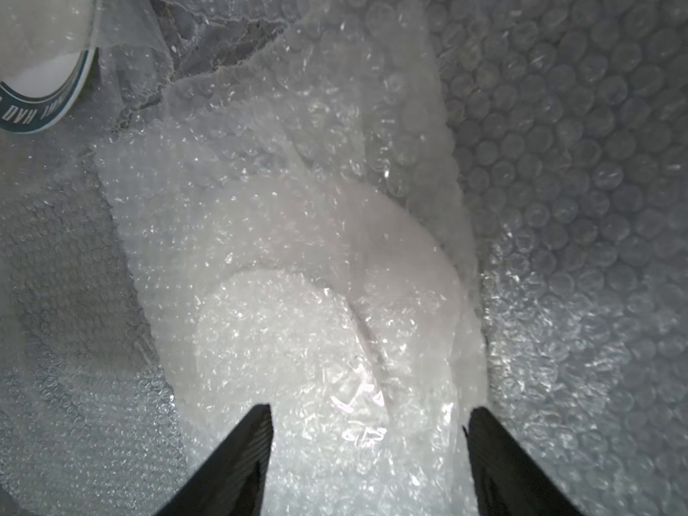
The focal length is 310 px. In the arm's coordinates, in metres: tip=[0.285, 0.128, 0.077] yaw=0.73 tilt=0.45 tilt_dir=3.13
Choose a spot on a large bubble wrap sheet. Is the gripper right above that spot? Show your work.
Large bubble wrap sheet: pixel (280, 184)
Where the gripper would land: (423, 330)
Gap right in the picture ≈ -0.064 m
Gap up in the picture ≈ 0.067 m
Picture right, in the arm's axes = (cos(yaw), sin(yaw)) = (cos(0.73), sin(0.73)) = (0.745, 0.667)
Picture up, in the arm's axes = (-sin(yaw), cos(yaw)) = (-0.667, 0.745)
Move = gap right × picture right + gap up × picture up = -0.064 × (0.745, 0.667) + 0.067 × (-0.667, 0.745) = (-0.092, 0.007) m
Target = tip + move = (0.285, 0.128) + (-0.092, 0.007) = (0.193, 0.135) m
Length of the move = √((-0.092)² + 0.007²) = 0.092 m
Lined up (within 0.02 m)? 0.092 ≥ 0.02, so no
